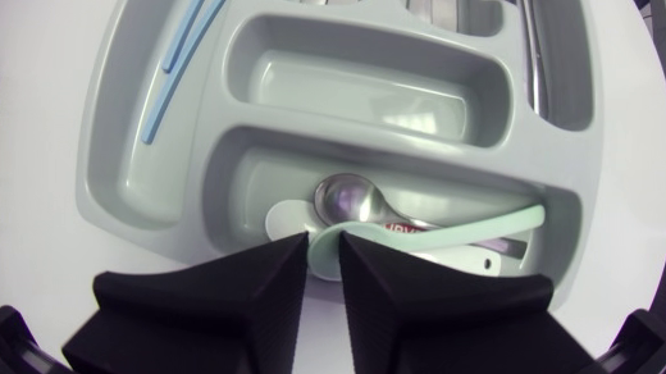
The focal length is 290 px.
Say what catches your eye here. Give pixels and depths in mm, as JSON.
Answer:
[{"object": "thin blue stick", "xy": [187, 49], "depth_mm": 152}, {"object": "organizer", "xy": [122, 165], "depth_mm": 147}, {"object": "pale green spoon", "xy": [443, 231], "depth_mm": 140}, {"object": "metal spoon", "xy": [359, 200], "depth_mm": 135}]

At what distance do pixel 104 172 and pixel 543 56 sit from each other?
0.288 metres

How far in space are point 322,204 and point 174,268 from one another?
0.099 metres

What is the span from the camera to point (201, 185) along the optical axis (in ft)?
0.379

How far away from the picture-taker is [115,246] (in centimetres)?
15.2

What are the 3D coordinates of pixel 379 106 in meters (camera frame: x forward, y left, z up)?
(0.140, -0.023, 0.040)

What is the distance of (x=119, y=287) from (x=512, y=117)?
0.142 m

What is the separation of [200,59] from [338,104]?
0.304 ft

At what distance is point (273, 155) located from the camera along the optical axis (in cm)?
14.5

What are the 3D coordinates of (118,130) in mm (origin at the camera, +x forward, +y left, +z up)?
(138, 129, 31)

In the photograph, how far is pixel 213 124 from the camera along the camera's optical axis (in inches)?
4.43

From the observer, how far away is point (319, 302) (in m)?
0.149

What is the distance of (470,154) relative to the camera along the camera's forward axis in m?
0.110

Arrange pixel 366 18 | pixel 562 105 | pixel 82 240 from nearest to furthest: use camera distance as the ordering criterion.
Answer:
pixel 366 18 → pixel 562 105 → pixel 82 240

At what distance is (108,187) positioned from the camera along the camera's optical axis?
136mm

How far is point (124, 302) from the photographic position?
36 mm

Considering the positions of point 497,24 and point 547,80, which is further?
point 547,80
